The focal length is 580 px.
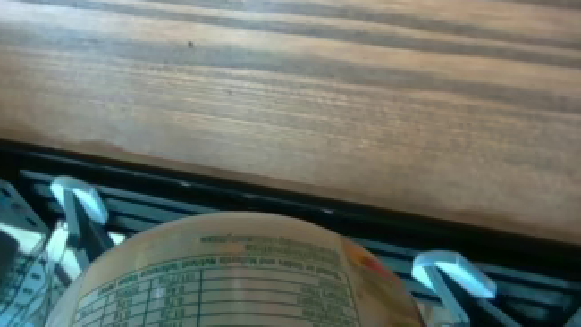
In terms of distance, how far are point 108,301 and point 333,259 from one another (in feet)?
0.11

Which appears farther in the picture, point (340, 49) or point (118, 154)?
point (118, 154)

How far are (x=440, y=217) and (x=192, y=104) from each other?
0.13 metres

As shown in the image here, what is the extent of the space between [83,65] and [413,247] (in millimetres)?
175

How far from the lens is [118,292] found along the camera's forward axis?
0.08 meters

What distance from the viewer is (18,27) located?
0.25m

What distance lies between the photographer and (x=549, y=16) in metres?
0.18

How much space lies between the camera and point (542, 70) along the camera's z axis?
7.75 inches

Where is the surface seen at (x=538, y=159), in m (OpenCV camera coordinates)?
(0.095, -0.001, 0.231)

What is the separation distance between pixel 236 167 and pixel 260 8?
0.11m

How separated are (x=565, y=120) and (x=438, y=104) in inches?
1.70

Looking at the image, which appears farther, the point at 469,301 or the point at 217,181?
the point at 217,181

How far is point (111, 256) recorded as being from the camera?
0.287 feet

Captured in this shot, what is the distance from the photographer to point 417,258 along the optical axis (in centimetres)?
27.6

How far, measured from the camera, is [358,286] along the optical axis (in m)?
0.08

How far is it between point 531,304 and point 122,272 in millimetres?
250

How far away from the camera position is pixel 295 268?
8.0cm

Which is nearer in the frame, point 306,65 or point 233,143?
point 306,65

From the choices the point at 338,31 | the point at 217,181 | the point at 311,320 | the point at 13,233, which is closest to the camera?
the point at 311,320

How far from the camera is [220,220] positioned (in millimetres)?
89

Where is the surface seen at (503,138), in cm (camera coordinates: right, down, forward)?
(8.0, -0.9, 22.7)

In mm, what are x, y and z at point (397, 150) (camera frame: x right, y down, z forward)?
(44, -5, 249)

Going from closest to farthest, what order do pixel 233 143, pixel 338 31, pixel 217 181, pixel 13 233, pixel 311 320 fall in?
pixel 311 320, pixel 338 31, pixel 233 143, pixel 217 181, pixel 13 233
